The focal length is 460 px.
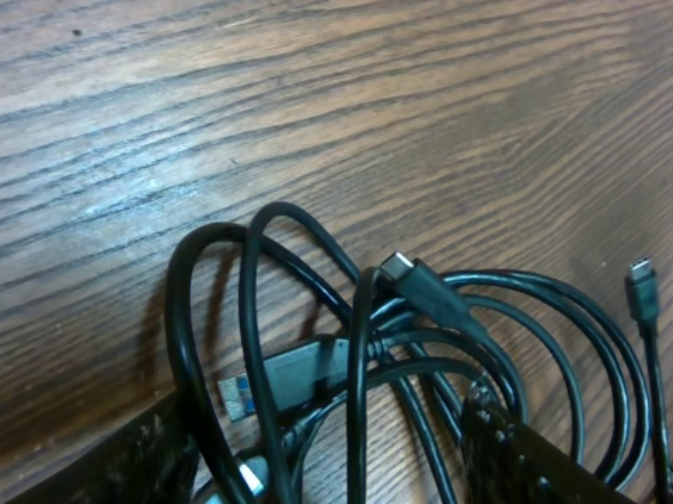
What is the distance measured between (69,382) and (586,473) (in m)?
0.117

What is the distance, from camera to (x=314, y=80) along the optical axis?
0.153 meters

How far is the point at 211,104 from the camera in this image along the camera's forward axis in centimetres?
13.8

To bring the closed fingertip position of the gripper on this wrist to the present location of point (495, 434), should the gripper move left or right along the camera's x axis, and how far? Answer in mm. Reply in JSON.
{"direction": "right", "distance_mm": 27}

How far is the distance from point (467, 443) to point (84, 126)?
124 mm

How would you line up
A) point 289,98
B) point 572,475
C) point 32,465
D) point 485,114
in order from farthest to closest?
point 485,114 → point 289,98 → point 32,465 → point 572,475

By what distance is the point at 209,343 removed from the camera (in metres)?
0.132

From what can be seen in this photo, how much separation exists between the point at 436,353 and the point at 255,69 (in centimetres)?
11.5

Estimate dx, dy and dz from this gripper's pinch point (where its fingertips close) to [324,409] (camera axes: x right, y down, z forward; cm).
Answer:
(-0.3, 1.2, 3.8)

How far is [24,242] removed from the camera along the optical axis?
11.5 cm

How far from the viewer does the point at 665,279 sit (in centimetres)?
22.4

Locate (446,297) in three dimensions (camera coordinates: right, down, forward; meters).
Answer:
(0.034, 0.014, 0.142)

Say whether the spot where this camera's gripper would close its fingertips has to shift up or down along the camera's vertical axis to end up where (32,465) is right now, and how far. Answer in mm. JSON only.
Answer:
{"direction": "down", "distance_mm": 19}

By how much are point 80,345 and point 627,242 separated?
228 mm

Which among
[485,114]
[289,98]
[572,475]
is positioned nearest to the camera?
[572,475]

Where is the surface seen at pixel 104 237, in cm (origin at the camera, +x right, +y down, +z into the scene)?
(-6.3, -0.4, 12.3)

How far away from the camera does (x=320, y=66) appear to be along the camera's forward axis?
0.155 meters

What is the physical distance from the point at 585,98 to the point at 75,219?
216 millimetres

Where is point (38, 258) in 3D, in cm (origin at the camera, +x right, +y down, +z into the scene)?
(-7.7, 0.2, 11.6)

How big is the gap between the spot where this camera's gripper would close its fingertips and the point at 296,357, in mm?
39

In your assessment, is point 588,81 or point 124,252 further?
point 588,81

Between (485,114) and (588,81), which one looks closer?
(485,114)

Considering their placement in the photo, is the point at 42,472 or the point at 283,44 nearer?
the point at 42,472

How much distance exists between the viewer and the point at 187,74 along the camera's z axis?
5.35 inches

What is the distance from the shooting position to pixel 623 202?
21.5 cm

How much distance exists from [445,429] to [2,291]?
0.143 meters

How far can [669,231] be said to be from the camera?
0.752 ft
